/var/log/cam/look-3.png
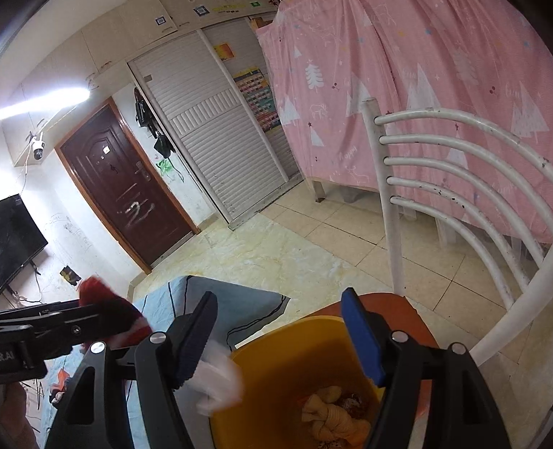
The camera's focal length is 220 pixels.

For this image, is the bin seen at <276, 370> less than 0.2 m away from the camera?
no

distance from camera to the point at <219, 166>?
1.93 m

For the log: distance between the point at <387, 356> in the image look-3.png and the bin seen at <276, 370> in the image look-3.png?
0.31 m

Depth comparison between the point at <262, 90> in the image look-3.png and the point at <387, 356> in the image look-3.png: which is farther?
the point at <262, 90> in the image look-3.png

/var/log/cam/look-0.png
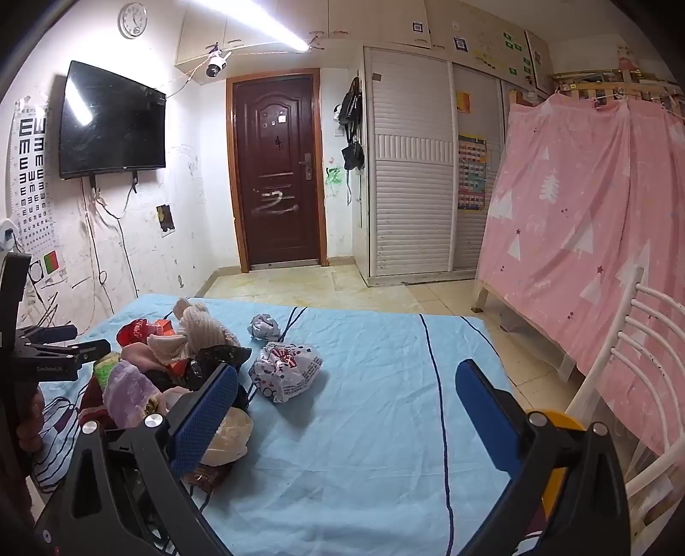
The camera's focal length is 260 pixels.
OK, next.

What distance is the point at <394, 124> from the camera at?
1.65 m

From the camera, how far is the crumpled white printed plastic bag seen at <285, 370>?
0.20 m

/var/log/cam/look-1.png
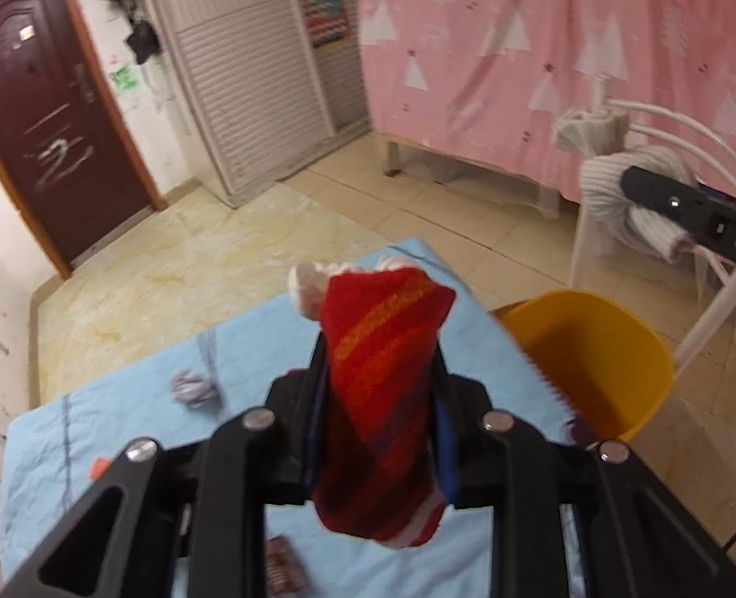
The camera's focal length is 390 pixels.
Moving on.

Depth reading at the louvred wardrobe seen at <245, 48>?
1.61 m

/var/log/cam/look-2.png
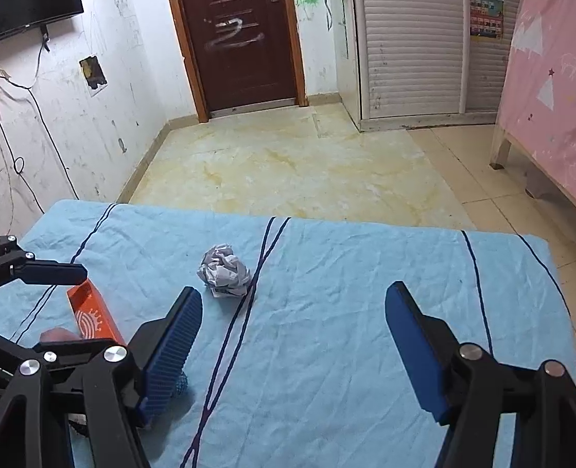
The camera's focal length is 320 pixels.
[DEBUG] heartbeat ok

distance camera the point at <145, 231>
0.29 m

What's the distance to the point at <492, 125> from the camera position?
1.85 m

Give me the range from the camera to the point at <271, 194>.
1.58 m

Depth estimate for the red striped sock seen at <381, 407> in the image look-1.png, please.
0.09 m

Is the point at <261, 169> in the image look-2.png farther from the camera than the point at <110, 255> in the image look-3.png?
no

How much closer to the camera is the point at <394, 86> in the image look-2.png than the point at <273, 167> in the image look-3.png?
0.45 m

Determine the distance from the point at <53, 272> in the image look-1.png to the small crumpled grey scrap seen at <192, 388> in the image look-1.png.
2.53 m

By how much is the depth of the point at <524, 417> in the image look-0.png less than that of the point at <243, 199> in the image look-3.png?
2.07 m

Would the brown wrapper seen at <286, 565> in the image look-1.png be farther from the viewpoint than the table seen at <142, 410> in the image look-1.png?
no

